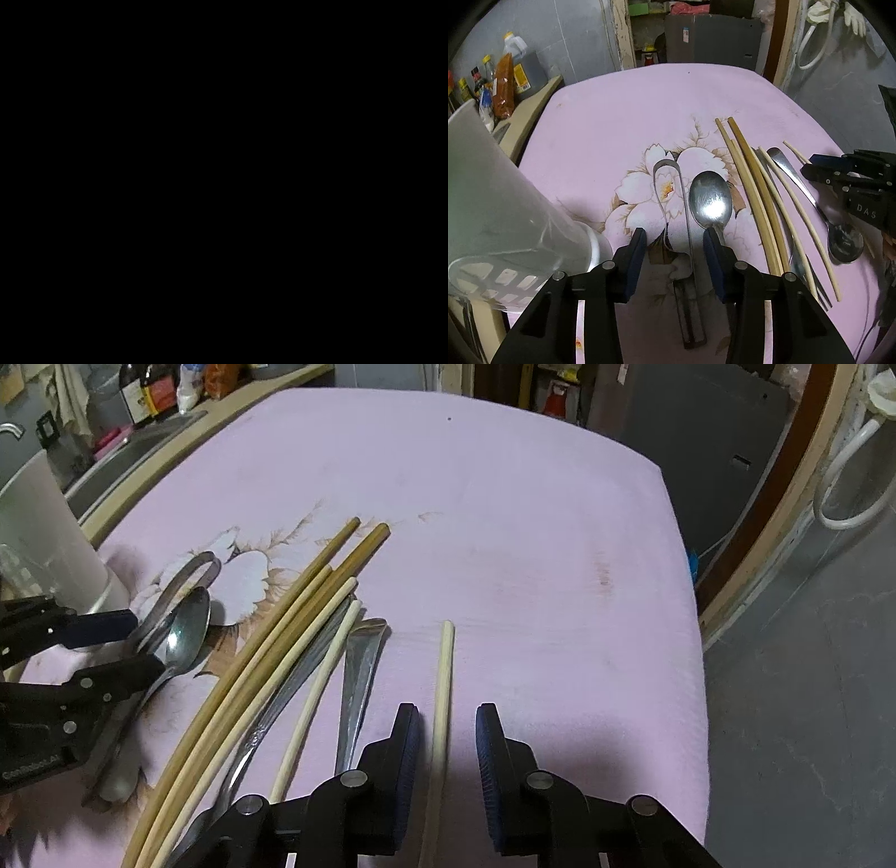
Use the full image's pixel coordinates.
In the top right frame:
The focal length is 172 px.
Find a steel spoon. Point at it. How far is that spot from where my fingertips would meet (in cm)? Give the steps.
Where the fingertips would meet: pixel (672, 233), depth ≈ 13.1 cm
Steel spoon: pixel (711, 199), depth ≈ 12.8 cm
Ahead = object depth − fingertip depth = 12.8 − 13.1 = -0.3 cm
Right of the fingertips ≈ 2.9 cm
Down from the fingertips ≈ -2.7 cm
Distance = √(ahead² + right² + down²) = √((-0.3)² + 2.9² + (-2.7)²) = 4.0 cm
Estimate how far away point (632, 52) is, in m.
0.43
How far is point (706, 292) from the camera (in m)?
0.10
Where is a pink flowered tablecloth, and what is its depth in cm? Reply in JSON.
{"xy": [661, 106], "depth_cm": 20.8}
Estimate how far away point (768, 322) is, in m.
0.08
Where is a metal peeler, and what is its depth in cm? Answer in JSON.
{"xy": [686, 243], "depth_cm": 12.1}
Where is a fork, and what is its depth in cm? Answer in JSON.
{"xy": [798, 264], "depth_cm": 10.7}
